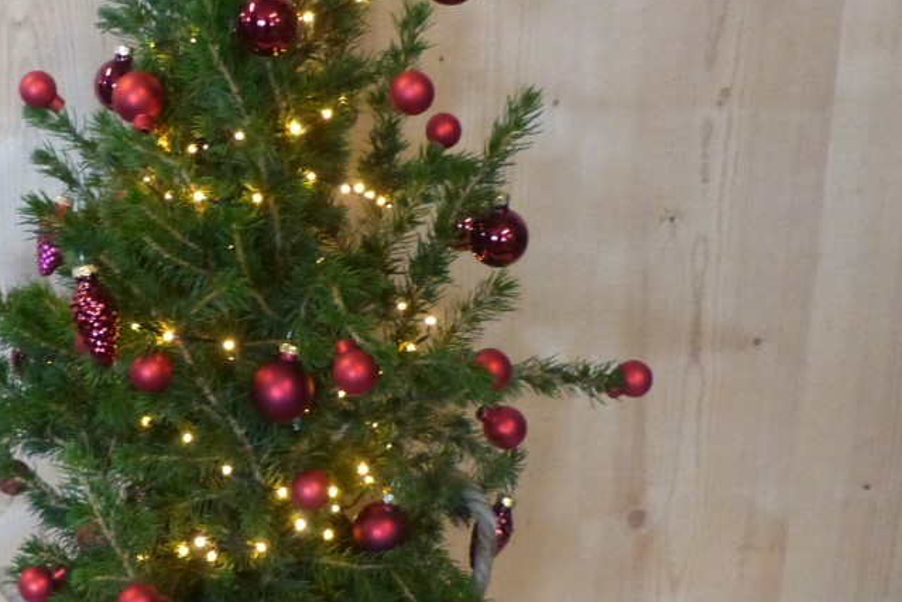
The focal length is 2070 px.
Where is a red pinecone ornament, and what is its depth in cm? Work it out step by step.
Location: (93, 315)
Edges: (82, 264), (106, 365)
Size in pixels = √((106 - 82)² + (365 - 264)²) = 104 px
Real size ≈ 6.1 cm
Depth = focal length × real size / size in pixels = 2070 × 6.1 / 104 = 121.4 cm
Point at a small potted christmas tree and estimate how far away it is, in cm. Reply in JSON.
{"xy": [254, 385], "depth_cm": 126.1}
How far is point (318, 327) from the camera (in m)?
1.26
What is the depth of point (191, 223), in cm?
124.9
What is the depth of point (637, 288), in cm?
160.1
